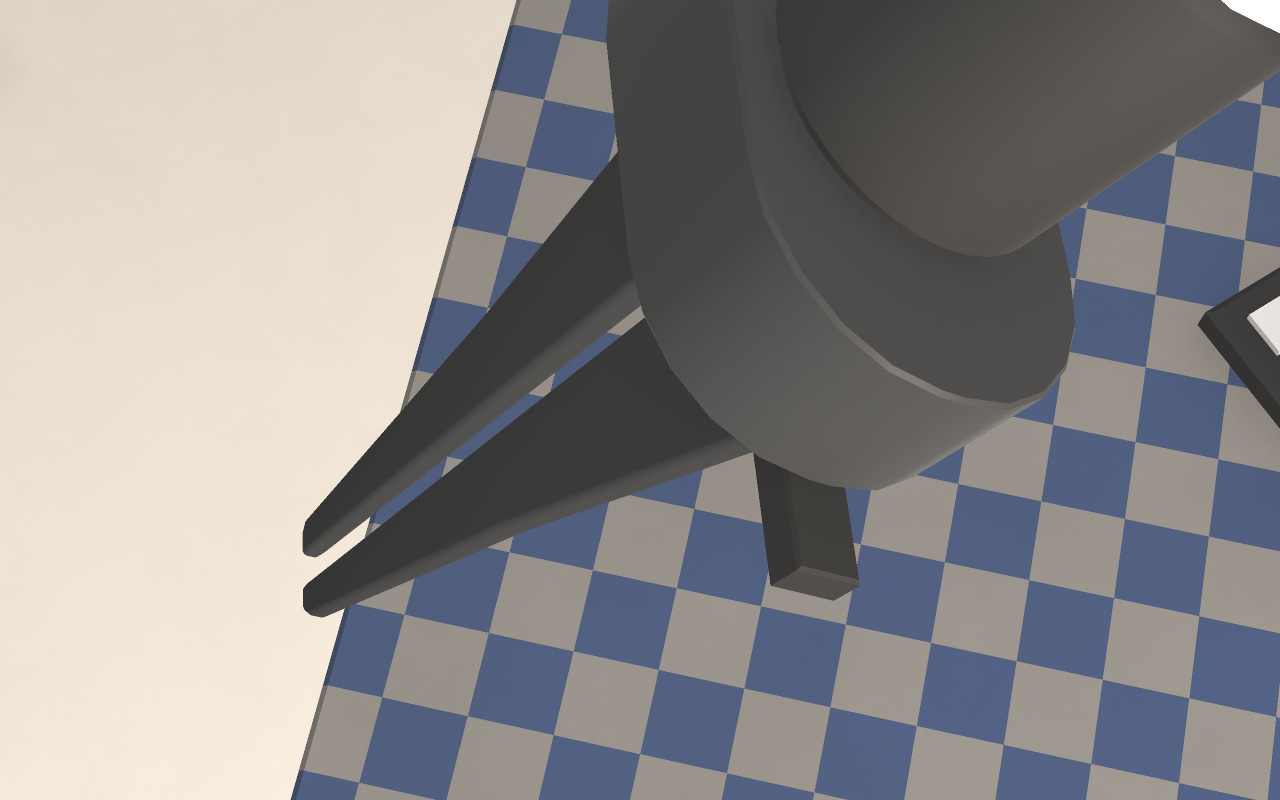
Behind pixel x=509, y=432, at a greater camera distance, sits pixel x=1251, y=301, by 38 cm.
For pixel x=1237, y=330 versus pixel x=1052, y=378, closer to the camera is pixel x=1052, y=378.
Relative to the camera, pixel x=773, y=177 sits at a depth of 25 cm.
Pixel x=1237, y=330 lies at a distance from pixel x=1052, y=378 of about 46 cm.
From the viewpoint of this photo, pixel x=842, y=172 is 25 cm away.
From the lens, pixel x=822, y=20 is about 25 cm away.
